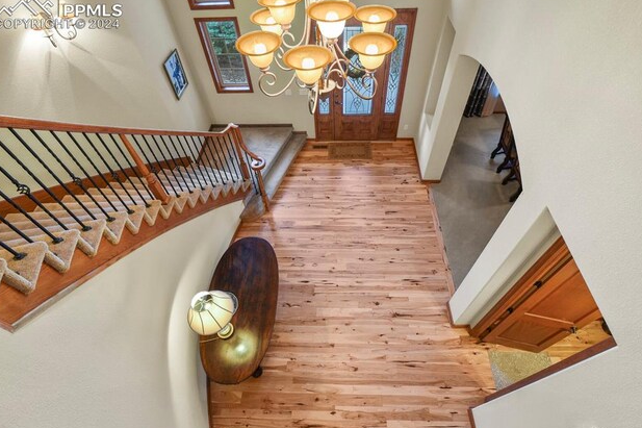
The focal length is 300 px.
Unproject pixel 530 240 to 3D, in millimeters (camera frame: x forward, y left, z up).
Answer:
(2239, -1574, -195)

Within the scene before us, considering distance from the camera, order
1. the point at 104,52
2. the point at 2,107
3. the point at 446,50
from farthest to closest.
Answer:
the point at 446,50 > the point at 104,52 > the point at 2,107

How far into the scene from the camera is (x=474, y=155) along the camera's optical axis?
559 centimetres

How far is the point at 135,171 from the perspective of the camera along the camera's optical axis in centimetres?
411

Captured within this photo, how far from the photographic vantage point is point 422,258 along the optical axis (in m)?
4.21

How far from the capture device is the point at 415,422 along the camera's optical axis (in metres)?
2.98

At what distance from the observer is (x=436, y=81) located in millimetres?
4890

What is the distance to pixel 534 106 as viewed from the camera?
200cm

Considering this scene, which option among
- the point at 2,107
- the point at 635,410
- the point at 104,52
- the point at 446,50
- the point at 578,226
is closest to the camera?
the point at 635,410

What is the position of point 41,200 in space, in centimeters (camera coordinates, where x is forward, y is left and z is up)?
(321, 295, 14)

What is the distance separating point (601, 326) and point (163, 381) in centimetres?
471

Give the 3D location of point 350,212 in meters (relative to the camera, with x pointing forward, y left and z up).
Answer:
(4.84, -0.47, 0.02)

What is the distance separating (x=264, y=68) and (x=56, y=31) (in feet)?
9.62

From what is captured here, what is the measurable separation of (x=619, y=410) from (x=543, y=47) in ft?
6.62

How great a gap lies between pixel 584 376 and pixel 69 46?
5.27 meters

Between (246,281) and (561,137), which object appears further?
(246,281)

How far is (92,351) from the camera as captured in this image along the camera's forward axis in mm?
1781

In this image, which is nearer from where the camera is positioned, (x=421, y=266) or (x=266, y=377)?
(x=266, y=377)

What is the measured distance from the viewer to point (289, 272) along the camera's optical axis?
164 inches

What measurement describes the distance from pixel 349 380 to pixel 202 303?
182 centimetres

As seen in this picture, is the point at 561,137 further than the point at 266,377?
No

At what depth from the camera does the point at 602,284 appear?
4.74 ft

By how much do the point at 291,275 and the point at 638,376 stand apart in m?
3.37
